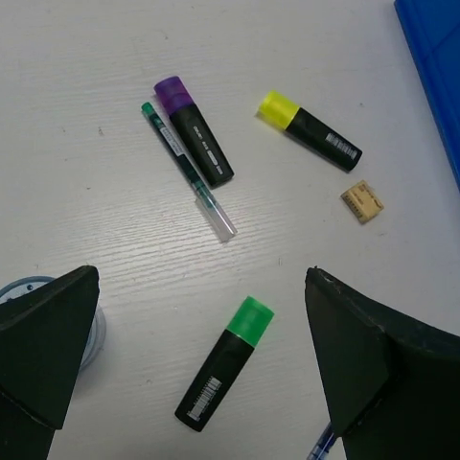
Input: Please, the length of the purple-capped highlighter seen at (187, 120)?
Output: Approximately 104 mm
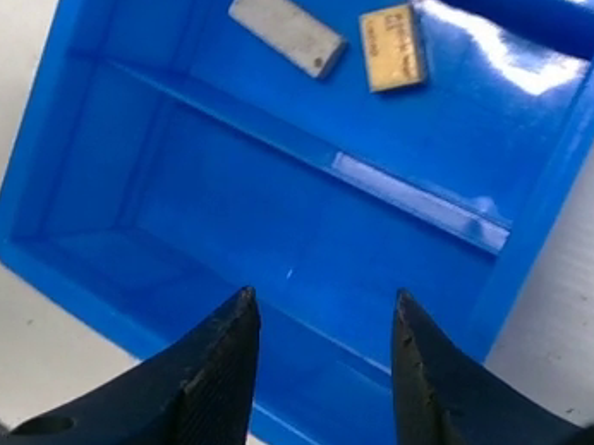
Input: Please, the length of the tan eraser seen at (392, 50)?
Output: Approximately 32 mm
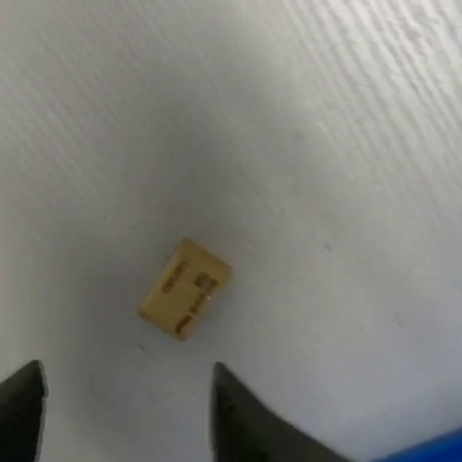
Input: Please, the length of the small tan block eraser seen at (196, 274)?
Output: Approximately 34 mm
